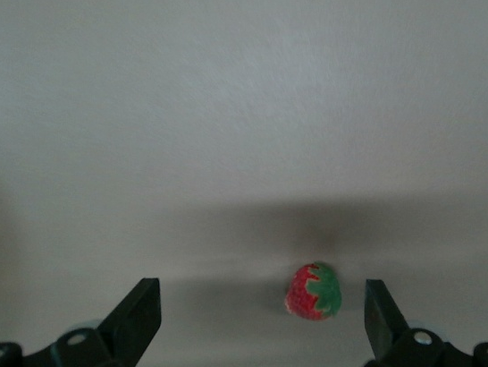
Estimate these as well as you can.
Q: sideways move needed to align with the strawberry?
A: right by 1.0 inches
Q: How far must the jaws travel forward to reach the level of the strawberry?
A: 0.9 inches
